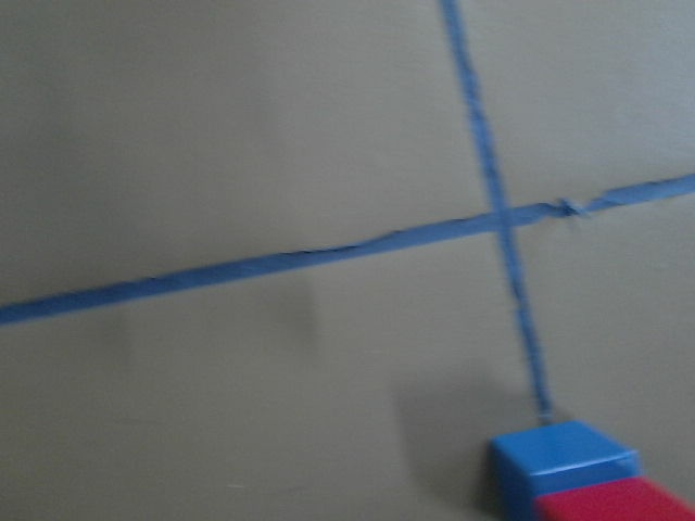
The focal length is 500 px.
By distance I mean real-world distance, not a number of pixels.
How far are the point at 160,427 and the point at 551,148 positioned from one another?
24.9 centimetres

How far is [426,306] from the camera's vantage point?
26.3cm

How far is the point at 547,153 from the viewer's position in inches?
10.50

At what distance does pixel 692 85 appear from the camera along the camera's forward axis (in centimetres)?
27.1

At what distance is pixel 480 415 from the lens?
0.264m

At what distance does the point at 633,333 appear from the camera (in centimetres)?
26.9

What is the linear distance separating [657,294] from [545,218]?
7.4cm

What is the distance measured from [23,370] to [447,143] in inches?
9.64

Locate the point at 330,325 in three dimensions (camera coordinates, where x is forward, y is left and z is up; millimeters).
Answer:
(260, 9, -32)

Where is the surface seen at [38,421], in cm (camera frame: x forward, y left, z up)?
(25.2, 15.5, -8.0)

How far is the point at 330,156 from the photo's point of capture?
26.1 cm

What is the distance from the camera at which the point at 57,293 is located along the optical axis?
25.3 centimetres

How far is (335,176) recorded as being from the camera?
0.261 meters

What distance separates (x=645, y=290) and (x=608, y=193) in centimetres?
5.6

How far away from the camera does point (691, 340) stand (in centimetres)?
27.1

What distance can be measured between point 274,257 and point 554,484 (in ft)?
0.540

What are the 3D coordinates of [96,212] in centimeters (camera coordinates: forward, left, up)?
(25.4, 12.7, 2.5)

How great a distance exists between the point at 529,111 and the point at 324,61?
11.1cm
